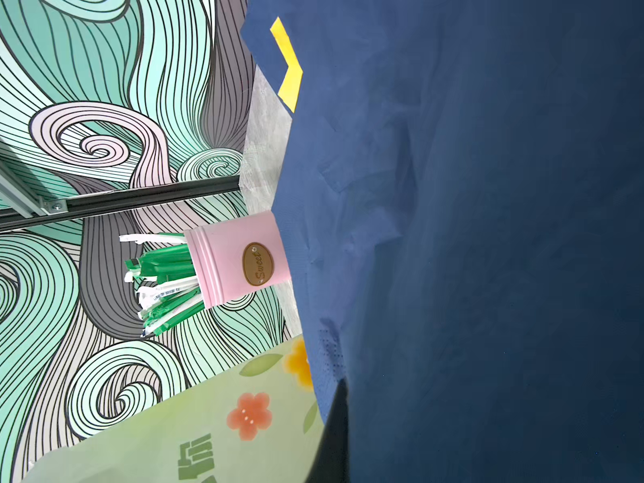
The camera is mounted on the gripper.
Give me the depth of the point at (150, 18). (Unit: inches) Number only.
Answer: 15.0
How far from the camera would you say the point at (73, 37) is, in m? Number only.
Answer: 0.380
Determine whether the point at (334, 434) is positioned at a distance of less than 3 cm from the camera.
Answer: No
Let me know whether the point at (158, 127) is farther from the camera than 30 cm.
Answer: Yes
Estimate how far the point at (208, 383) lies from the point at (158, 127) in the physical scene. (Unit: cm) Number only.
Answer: 50.1
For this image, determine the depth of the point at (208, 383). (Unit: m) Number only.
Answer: 0.209
